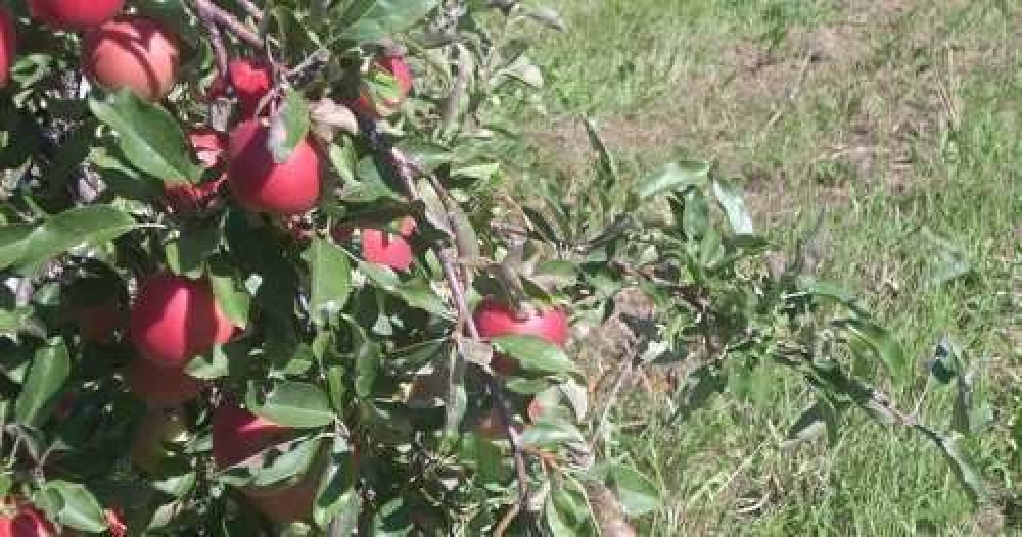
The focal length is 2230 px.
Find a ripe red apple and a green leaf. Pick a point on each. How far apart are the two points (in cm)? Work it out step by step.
Ripe red apple: pixel (176, 319), depth ~ 161.6 cm
Green leaf: pixel (148, 135), depth ~ 154.2 cm
Difference in the image plane ~ 12.9 cm
Depth difference = 161.6 - 154.2 = 7.4 cm
Total distance = sqrt(difference in the image plane**2 + depth difference**2) = sqrt(12.9**2 + 7.4**2) = 14.9 cm
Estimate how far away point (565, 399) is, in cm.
182.9
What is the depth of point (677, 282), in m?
1.899
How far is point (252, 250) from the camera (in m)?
1.613
